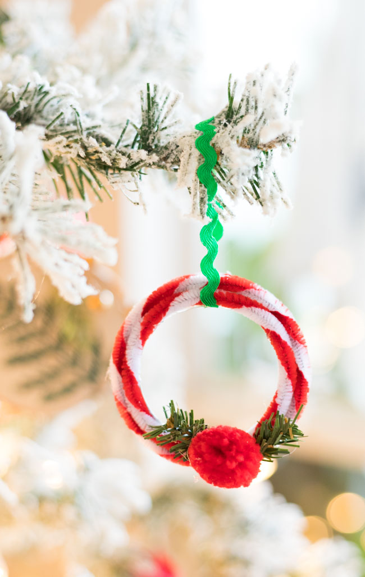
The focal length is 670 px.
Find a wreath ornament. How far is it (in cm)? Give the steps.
Position in the image: (181, 427)
Opposite edges: (196, 127), (227, 488)
Span in the image = √((227 − 196)² + (488 − 127)²) = 362 px
True span ≈ 13.7 cm
Distance = focal length × true span / span in the image = 670 × 13.7 / 362 = 25.4 cm
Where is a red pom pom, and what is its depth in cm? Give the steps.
Position in the image: (225, 456)
Opposite edges: (190, 445), (259, 467)
Span in the image = √((259 − 190)² + (467 − 445)²) = 72 px
True span ≈ 2.6 cm
Distance = focal length × true span / span in the image = 670 × 2.6 / 72 = 24.2 cm
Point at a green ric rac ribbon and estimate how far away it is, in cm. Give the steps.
Position in the image: (214, 224)
Opposite edges: (205, 120), (210, 306)
Span in the image = √((210 − 205)² + (306 − 120)²) = 186 px
True span ≈ 6.9 cm
Distance = focal length × true span / span in the image = 670 × 6.9 / 186 = 24.9 cm
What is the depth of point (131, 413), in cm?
26.3
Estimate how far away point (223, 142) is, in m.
0.237
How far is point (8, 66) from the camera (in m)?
0.271
